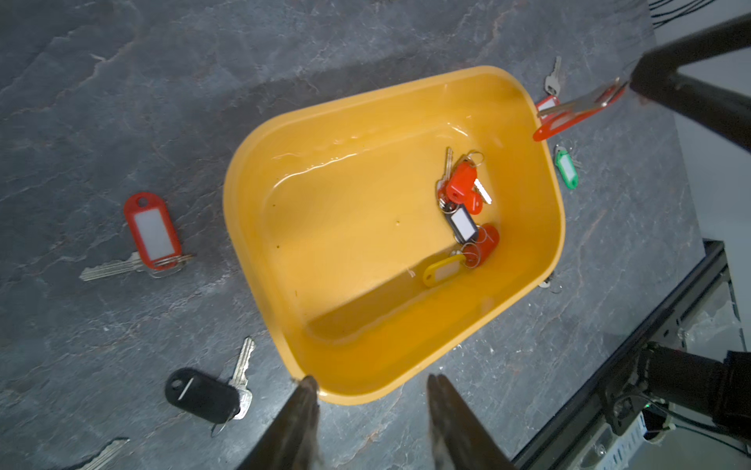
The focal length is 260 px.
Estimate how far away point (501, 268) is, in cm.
24.4
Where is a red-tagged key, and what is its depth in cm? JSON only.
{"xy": [460, 185], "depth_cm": 25.0}
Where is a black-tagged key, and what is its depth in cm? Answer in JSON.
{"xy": [209, 398], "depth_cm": 17.9}
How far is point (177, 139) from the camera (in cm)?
18.0
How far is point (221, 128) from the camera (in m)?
0.190
